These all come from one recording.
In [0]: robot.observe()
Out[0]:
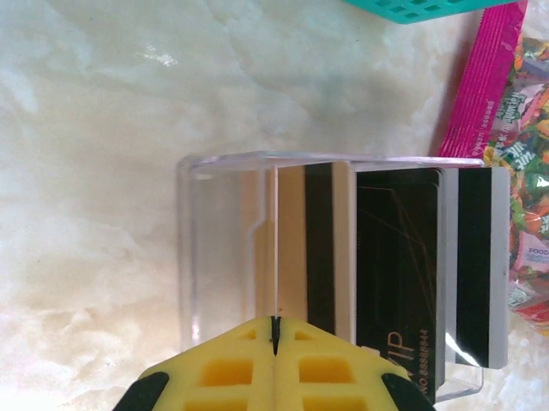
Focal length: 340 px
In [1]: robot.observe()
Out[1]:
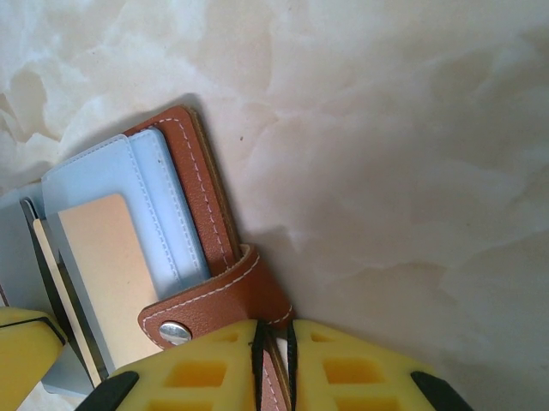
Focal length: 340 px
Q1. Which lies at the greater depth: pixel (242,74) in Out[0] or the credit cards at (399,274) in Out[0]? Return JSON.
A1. {"estimate": "pixel (242,74) in Out[0]"}

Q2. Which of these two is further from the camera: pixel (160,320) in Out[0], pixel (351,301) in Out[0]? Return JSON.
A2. {"estimate": "pixel (160,320) in Out[0]"}

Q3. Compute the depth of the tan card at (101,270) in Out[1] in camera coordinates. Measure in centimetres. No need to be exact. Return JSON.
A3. {"estimate_cm": 12}

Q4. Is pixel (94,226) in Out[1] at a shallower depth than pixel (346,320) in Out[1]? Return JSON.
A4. {"estimate": false}

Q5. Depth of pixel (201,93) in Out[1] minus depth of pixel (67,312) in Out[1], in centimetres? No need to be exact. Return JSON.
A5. {"estimate_cm": -4}

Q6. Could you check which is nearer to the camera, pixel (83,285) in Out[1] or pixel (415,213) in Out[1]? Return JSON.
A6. {"estimate": "pixel (415,213) in Out[1]"}

